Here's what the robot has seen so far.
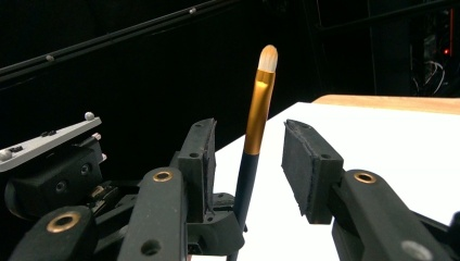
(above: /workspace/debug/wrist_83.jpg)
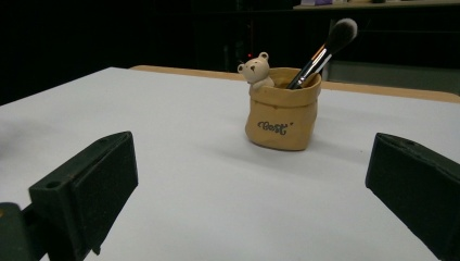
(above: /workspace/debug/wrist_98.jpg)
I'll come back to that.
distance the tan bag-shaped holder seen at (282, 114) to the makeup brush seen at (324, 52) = 3.2 inches
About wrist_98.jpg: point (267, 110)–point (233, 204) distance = 4.1 inches
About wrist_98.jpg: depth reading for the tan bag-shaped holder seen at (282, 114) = 9.8 inches
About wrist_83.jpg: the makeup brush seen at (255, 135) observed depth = 3.8 inches
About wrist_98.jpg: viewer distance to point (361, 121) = 12.5 inches
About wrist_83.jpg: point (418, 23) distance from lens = 55.9 inches
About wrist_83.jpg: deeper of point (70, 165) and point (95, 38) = point (95, 38)
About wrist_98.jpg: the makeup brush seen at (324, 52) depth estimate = 9.9 inches
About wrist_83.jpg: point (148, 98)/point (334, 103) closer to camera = point (334, 103)
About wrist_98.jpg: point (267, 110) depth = 10.0 inches
